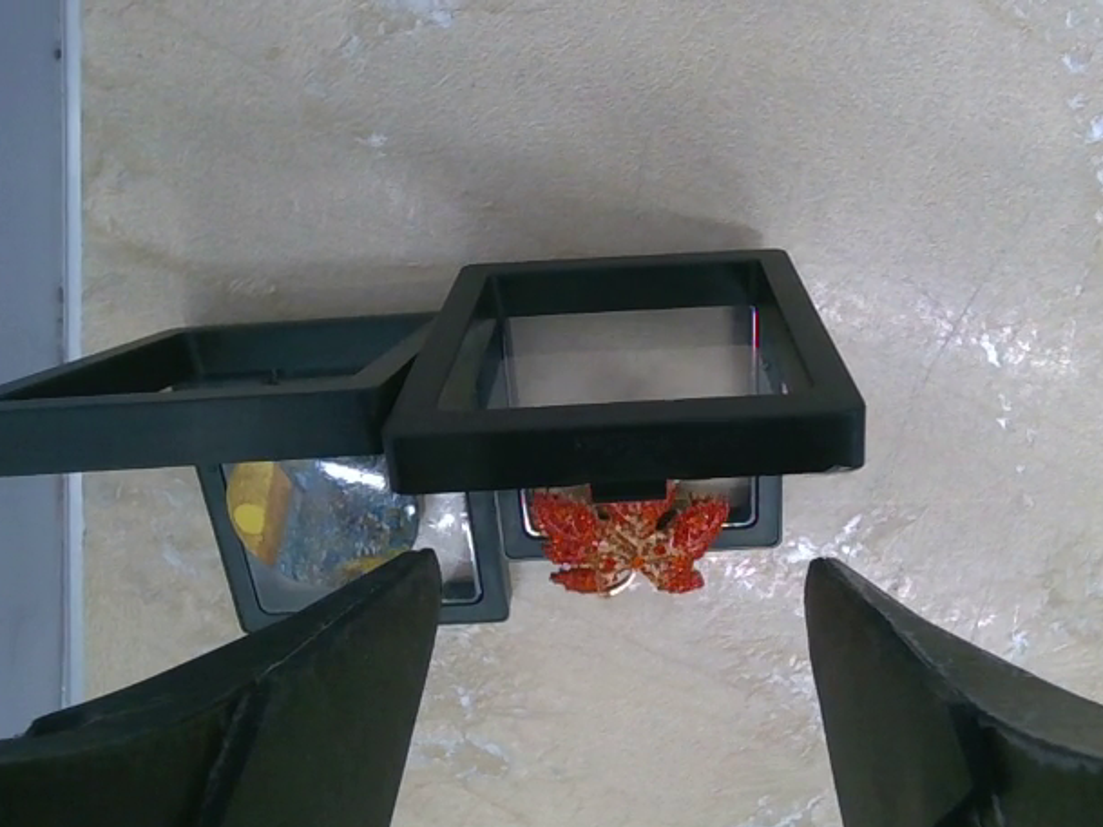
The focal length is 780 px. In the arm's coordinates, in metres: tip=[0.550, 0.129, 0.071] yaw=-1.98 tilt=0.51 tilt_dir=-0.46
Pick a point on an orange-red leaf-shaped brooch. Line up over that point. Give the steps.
Orange-red leaf-shaped brooch: pixel (631, 540)
Going straight down, the gripper lands at: (624, 466)
Gap right in the image ≈ 0.002 m
Gap up in the image ≈ -0.014 m
Image right, in the arm's axes = (cos(yaw), sin(yaw)) = (cos(-1.98), sin(-1.98)) = (-0.398, -0.917)
Image up, in the arm's axes = (-sin(yaw), cos(yaw)) = (0.917, -0.398)
Move = gap right × image right + gap up × image up = 0.002 × (-0.398, -0.917) + (-0.014) × (0.917, -0.398) = (-0.014, 0.004) m
Target = tip + move = (0.550, 0.129) + (-0.014, 0.004) = (0.536, 0.133) m
Distance to move = √((-0.014)² + 0.004²) = 0.015 m
Lined up already (within 0.02 m)? 0.015 < 0.02, so yes
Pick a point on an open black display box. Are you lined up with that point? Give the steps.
Open black display box: pixel (623, 435)
Going straight down, the gripper lands at: (624, 466)
Gap right in the image ≈ 0.001 m
Gap up in the image ≈ 0.036 m
Image right, in the arm's axes = (cos(yaw), sin(yaw)) = (cos(-1.98), sin(-1.98)) = (-0.398, -0.917)
Image up, in the arm's axes = (-sin(yaw), cos(yaw)) = (0.917, -0.398)
Move = gap right × image right + gap up × image up = 0.001 × (-0.398, -0.917) + 0.036 × (0.917, -0.398) = (0.033, -0.015) m
Target = tip + move = (0.550, 0.129) + (0.033, -0.015) = (0.583, 0.114) m
Distance to move = √(0.033² + (-0.015)²) = 0.036 m
Lined up (within 0.02 m)? 0.036 ≥ 0.02, so no
